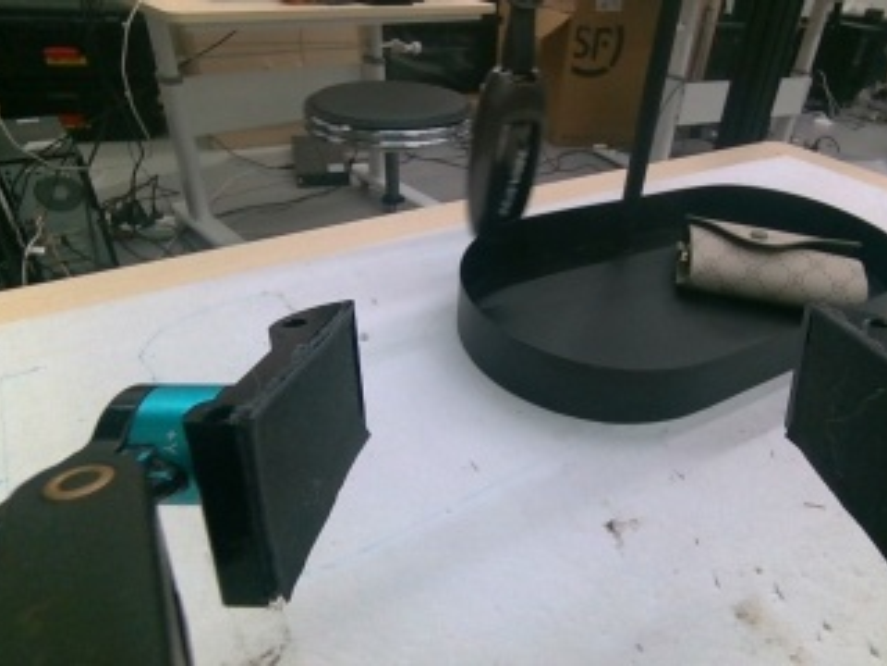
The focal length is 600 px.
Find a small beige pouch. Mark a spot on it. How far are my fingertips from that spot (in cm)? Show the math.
Where the fingertips would meet: pixel (575, 373), depth: about 11.4 cm
Small beige pouch: pixel (747, 262), depth: about 35.1 cm
Ahead = object depth - fingertip depth = 35.1 - 11.4 = 23.7 cm
Right of the fingertips: about 12.0 cm
Down from the fingertips: about -4.9 cm
Total distance = sqrt(ahead^2 + right^2 + down^2) = sqrt(23.7^2 + 12.0^2 + (-4.9)^2) = 27.0 cm
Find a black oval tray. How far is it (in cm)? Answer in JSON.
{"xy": [616, 348], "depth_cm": 31.2}
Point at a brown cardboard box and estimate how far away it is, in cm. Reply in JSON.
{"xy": [594, 34], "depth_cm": 250.5}
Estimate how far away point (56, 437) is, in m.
0.229
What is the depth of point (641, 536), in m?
0.216
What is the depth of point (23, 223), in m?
1.254
